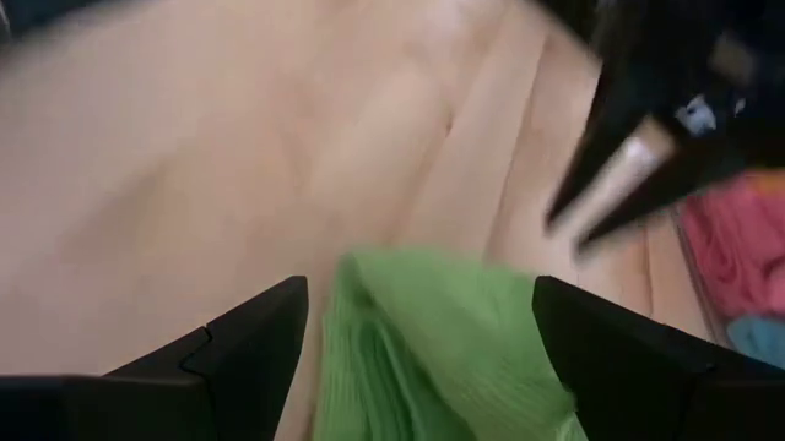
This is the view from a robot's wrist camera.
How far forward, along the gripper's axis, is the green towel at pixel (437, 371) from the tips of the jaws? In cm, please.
2.8 cm.
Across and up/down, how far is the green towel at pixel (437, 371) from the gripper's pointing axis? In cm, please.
0.7 cm right and 5.2 cm down.
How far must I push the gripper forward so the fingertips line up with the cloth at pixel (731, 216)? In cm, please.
17.8 cm.
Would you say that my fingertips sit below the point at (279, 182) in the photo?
Yes.
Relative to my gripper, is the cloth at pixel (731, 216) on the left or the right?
Right.
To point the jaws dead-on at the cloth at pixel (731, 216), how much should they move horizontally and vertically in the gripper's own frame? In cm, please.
23.9 cm right and 4.2 cm down.
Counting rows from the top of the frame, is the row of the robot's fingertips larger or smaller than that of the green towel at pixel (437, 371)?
Smaller.
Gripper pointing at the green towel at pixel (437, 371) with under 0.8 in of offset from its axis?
No.
